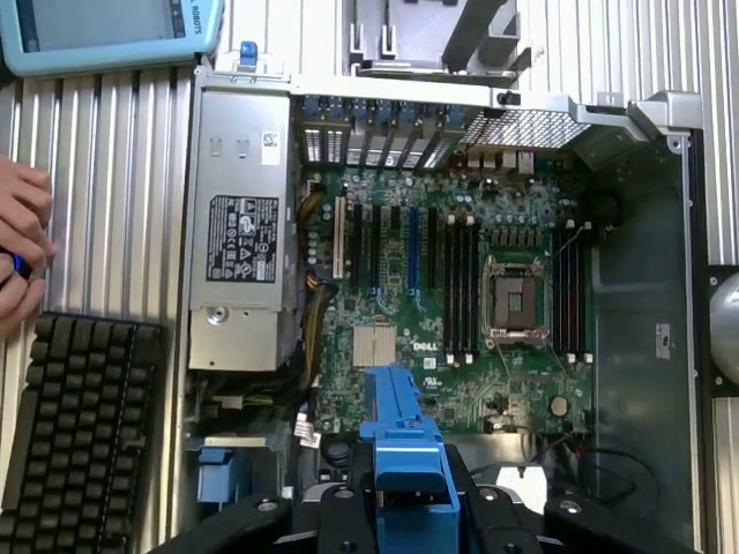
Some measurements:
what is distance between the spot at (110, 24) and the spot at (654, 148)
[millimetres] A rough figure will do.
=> 552 millimeters
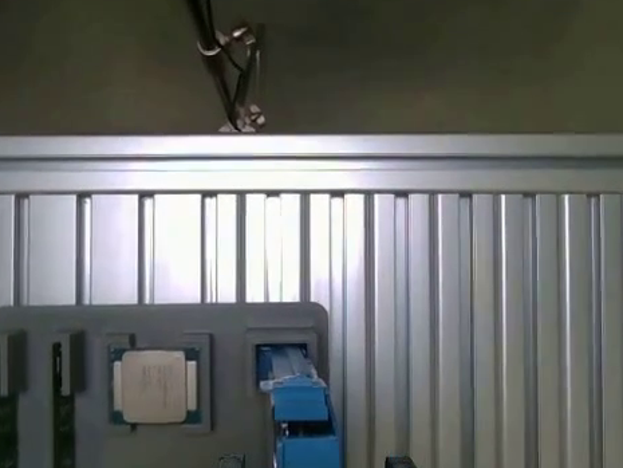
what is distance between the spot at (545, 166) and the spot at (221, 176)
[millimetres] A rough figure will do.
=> 203 millimeters
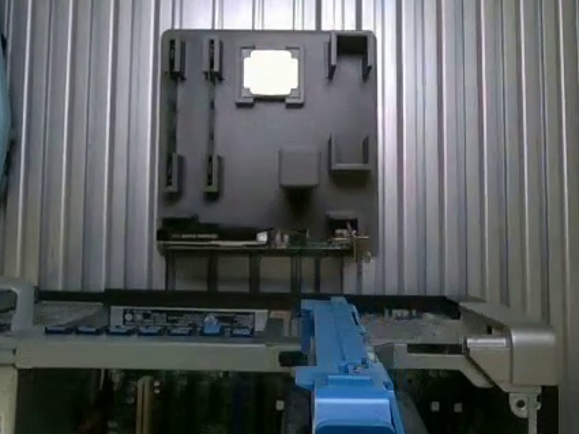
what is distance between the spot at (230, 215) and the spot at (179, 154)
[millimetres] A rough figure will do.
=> 75 millimeters
